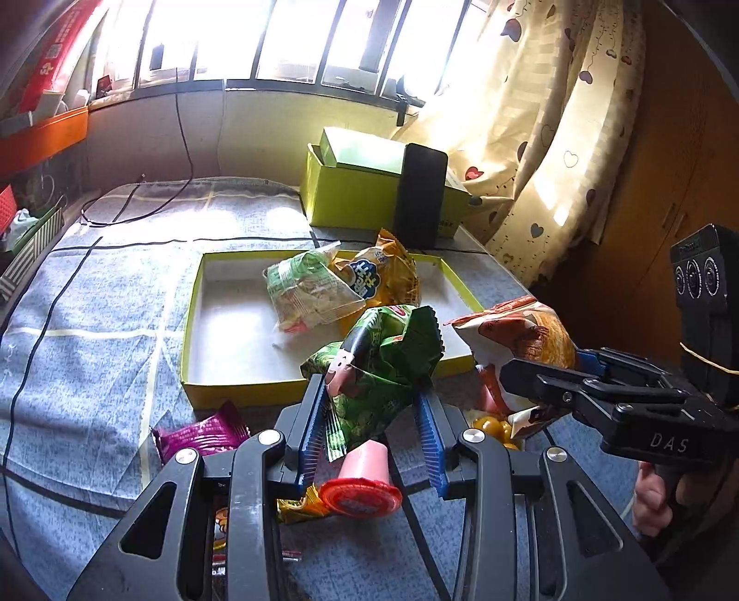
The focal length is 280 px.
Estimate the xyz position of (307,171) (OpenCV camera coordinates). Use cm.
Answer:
(-10.2, -23.4, 43.0)

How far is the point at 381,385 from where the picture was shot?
9.5cm

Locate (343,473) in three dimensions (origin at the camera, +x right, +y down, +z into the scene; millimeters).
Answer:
(-14, 92, 141)

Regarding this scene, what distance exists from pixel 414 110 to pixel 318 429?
0.70 metres

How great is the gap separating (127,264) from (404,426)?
345 mm

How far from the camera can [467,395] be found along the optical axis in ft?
0.78

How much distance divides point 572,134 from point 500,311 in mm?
819

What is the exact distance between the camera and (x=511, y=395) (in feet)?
0.43

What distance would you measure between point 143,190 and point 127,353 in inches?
14.64

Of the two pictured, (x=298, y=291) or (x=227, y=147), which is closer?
(x=298, y=291)

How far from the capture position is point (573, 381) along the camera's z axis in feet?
0.33

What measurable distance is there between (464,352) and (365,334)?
204 millimetres

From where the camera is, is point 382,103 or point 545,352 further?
point 382,103

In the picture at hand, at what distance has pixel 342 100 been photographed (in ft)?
1.60

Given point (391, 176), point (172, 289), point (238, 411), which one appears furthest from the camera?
point (391, 176)

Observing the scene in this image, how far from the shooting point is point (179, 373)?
0.591ft

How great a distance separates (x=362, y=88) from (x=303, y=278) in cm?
55.4

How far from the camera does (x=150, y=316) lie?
0.672ft

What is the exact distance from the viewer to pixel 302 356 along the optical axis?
8.88 inches

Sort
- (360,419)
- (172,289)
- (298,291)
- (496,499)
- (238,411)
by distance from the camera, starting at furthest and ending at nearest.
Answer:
(172,289), (298,291), (238,411), (360,419), (496,499)

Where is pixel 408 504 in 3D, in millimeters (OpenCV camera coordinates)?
(28, 129, 157)

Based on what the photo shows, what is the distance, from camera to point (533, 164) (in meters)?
0.47

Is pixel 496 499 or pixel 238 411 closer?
pixel 496 499
